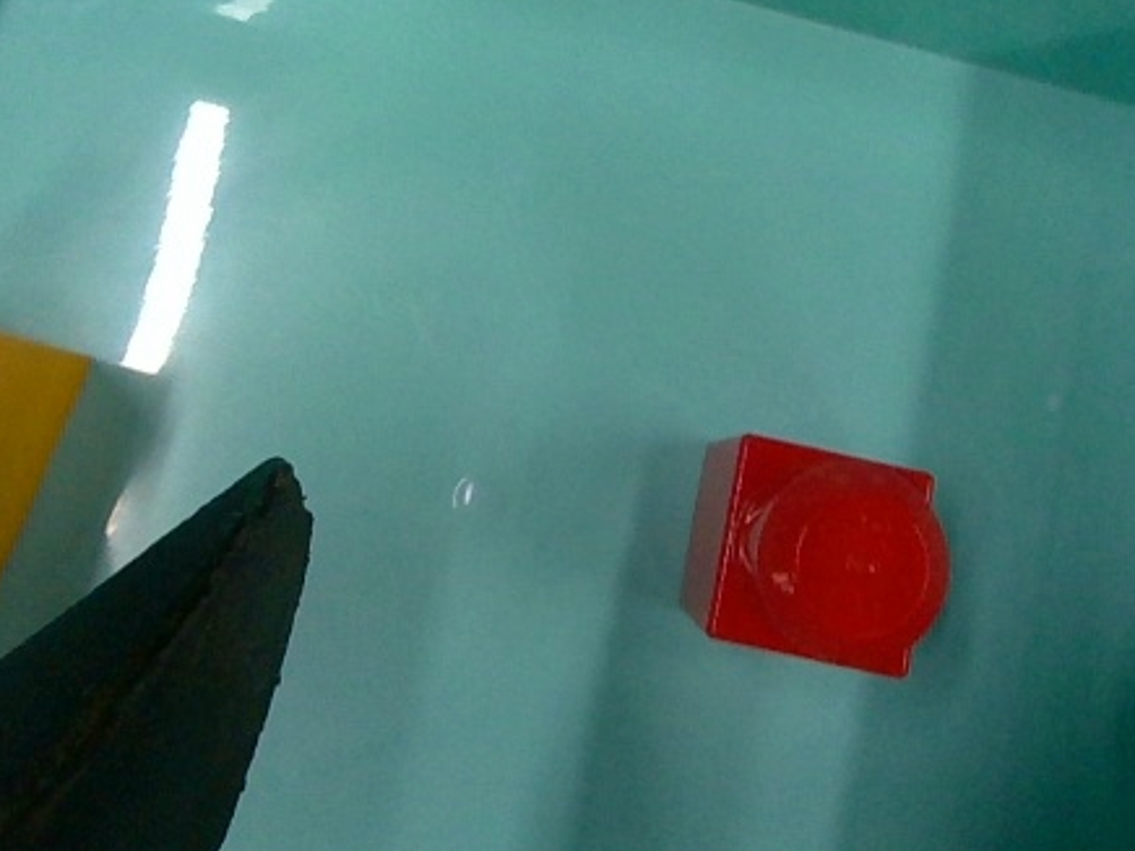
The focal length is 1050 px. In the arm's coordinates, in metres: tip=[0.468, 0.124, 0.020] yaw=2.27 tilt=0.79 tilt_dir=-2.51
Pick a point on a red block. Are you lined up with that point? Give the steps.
Red block: at (818, 553)
Spot straight below the gripper: (655, 540)
Gap right in the picture ~ 0.017 m
Gap up in the picture ~ -0.003 m
Picture right, in the arm's axes = (cos(yaw), sin(yaw)) = (cos(2.27), sin(2.27)) = (-0.644, 0.765)
Picture up, in the arm's axes = (-sin(yaw), cos(yaw)) = (-0.765, -0.644)
Move = gap right * picture right + gap up * picture up = 0.017 * (-0.644, 0.765) + (-0.003) * (-0.765, -0.644) = (-0.009, 0.015) m
Goal = tip + move = (0.468, 0.124) + (-0.009, 0.015) = (0.459, 0.139) m
Length of the move = sqrt((-0.009)**2 + 0.015**2) = 0.017 m
Lined up (within 0.02 m)? 0.017 < 0.02, so yes
